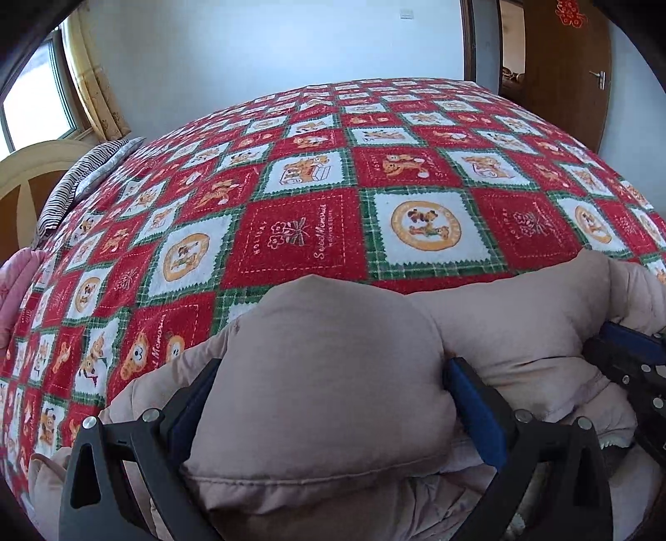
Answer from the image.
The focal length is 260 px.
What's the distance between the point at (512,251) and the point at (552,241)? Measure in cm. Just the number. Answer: 5.0
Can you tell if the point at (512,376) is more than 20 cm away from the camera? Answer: Nope
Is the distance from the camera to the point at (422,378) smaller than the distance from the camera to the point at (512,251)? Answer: Yep
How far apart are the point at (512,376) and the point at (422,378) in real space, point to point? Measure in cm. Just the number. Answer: 4.6
